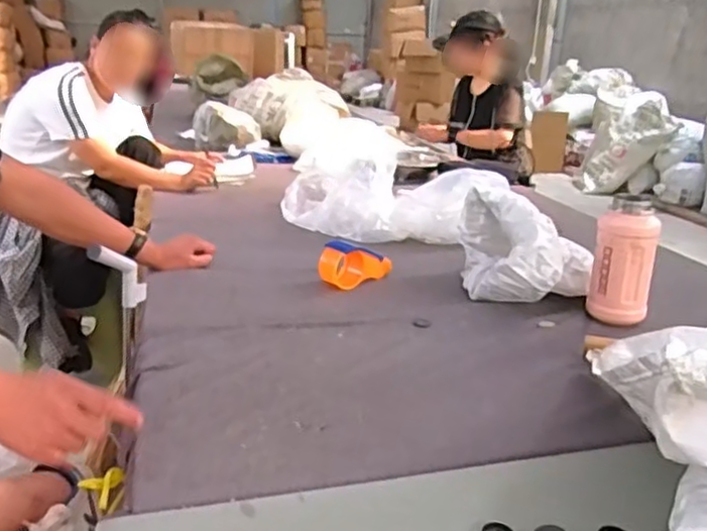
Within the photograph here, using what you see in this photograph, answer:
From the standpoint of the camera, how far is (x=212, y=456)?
76.6cm

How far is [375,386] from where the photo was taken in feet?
3.020

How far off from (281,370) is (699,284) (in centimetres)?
91.7

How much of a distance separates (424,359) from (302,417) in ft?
0.730

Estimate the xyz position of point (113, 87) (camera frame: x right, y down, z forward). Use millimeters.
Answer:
(-714, -530, 2013)

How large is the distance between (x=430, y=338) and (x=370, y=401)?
0.672 feet

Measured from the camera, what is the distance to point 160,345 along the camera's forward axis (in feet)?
3.266

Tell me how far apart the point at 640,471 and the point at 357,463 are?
0.313 meters

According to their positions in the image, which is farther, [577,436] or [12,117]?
[12,117]

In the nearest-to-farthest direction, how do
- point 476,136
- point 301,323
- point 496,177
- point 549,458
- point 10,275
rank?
point 549,458 → point 301,323 → point 496,177 → point 10,275 → point 476,136

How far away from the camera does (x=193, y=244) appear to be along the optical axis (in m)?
1.345

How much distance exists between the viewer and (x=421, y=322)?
1.118 m

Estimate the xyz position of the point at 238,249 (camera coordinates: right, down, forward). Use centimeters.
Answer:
(-24.7, -3.4, 145.3)

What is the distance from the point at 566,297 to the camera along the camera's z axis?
3.908ft

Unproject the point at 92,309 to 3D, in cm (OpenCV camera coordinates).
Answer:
(-80.5, 13.5, 208.4)

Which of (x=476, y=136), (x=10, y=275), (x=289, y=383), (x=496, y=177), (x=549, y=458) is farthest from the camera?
(x=476, y=136)

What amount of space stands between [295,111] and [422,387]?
1.856 meters

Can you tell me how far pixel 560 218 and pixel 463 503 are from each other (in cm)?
129.5

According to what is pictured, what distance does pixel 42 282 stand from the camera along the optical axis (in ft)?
6.212

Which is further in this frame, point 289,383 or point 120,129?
point 120,129

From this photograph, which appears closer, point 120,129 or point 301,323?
point 301,323

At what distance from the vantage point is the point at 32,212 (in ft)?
3.827

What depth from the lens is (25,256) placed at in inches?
73.98
